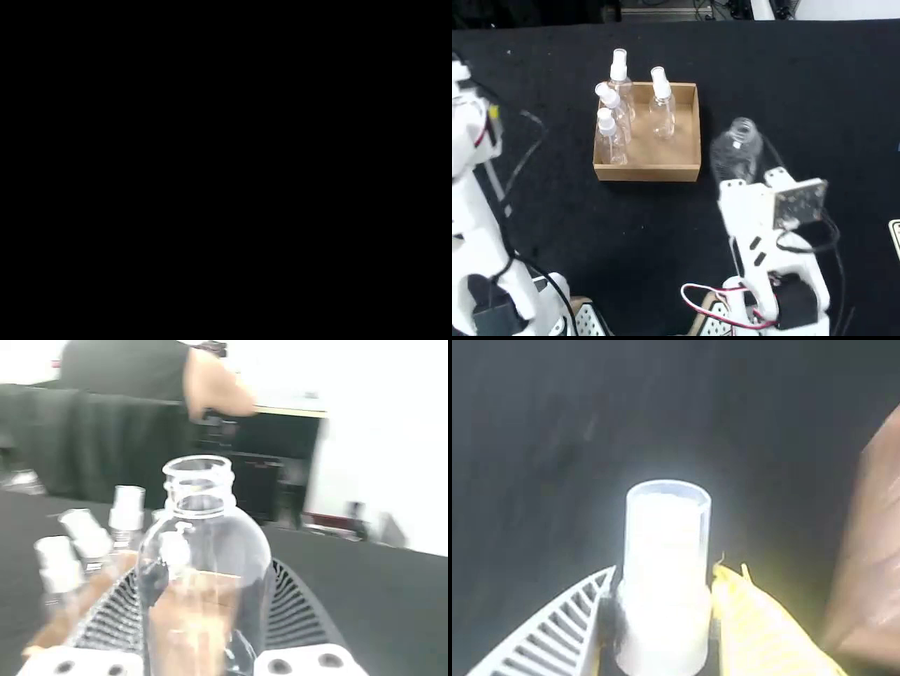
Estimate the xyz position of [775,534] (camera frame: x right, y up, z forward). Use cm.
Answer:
(7.8, -2.1, 38.1)

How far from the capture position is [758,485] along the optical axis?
1.299 feet

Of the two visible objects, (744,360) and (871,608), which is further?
(744,360)

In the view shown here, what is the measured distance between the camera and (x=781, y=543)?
0.38 meters

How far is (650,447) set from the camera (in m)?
0.42

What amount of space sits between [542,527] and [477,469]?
82 mm

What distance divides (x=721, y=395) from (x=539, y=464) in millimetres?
168

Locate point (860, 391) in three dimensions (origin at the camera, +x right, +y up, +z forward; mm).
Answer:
(158, 99, 418)

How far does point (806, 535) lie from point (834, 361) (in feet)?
0.53

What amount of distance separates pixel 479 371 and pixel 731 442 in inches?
9.71

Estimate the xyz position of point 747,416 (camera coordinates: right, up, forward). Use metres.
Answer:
(0.061, 0.078, 0.418)

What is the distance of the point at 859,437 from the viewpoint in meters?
0.40

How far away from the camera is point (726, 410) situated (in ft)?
1.38

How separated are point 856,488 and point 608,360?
0.810ft

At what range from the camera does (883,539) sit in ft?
1.19

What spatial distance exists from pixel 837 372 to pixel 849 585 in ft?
0.63

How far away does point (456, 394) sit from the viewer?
1.491 ft

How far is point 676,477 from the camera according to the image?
40.4 cm

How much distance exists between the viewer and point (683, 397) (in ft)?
1.41
